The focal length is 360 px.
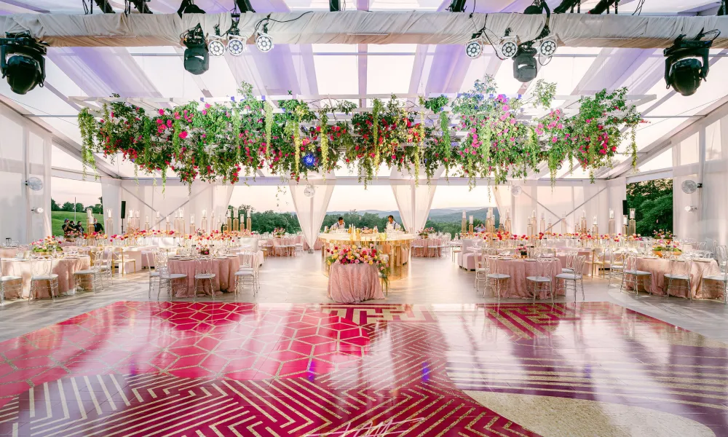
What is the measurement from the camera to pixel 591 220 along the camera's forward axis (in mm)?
13922

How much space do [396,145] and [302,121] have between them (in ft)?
5.57

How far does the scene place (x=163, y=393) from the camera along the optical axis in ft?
10.3

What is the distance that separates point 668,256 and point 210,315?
8501mm

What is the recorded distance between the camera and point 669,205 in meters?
16.7

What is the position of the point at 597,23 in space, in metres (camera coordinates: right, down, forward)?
(2.65, -2.21, 4.12)

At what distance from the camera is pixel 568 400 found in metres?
3.01

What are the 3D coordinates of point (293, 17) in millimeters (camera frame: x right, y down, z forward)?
(-785, -2250, 4059)

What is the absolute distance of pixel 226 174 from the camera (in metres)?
7.20

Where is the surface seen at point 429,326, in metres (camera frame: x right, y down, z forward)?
(0.90, 1.47, 4.95)

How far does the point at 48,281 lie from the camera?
22.1ft

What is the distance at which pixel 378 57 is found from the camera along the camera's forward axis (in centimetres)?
714

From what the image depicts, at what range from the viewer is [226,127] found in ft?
19.8

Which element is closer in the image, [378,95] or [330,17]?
[330,17]

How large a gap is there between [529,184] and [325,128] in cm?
1073

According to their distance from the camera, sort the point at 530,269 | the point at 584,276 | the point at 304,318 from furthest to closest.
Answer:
the point at 584,276, the point at 530,269, the point at 304,318

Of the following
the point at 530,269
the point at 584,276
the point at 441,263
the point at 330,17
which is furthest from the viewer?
the point at 441,263

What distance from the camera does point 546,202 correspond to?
47.1ft

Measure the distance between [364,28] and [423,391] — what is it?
147 inches

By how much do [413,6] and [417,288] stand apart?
5.11m

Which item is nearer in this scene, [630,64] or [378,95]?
[378,95]

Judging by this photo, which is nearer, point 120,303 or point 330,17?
point 330,17

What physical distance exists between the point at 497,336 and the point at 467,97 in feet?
12.0
